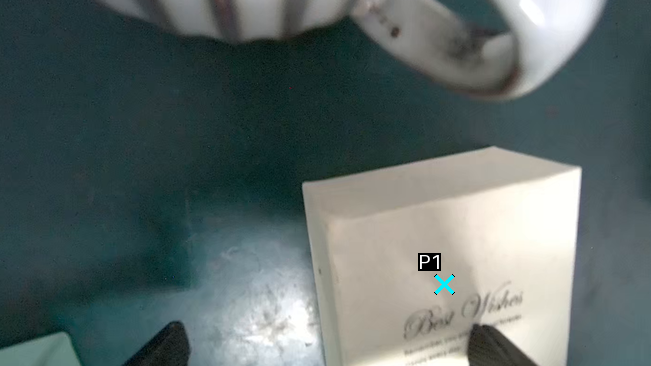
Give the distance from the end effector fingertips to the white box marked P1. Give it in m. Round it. It's 0.04 m.
